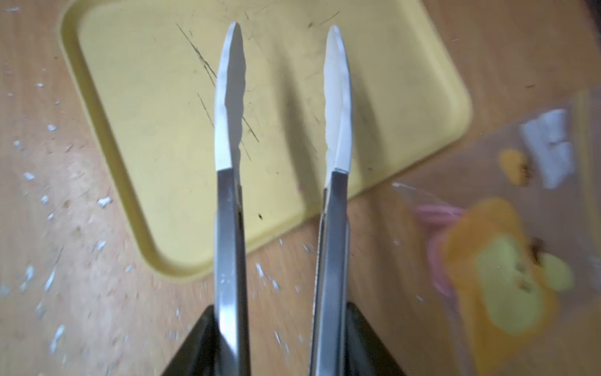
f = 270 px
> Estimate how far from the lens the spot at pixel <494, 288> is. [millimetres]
about 229 mm
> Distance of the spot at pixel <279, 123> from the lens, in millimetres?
about 221 mm
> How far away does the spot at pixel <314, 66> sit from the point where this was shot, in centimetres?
about 23.5 cm
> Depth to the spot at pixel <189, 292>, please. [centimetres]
about 19.3 cm
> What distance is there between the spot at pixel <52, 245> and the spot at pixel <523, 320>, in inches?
about 14.1 in
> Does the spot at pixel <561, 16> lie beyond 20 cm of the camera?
yes
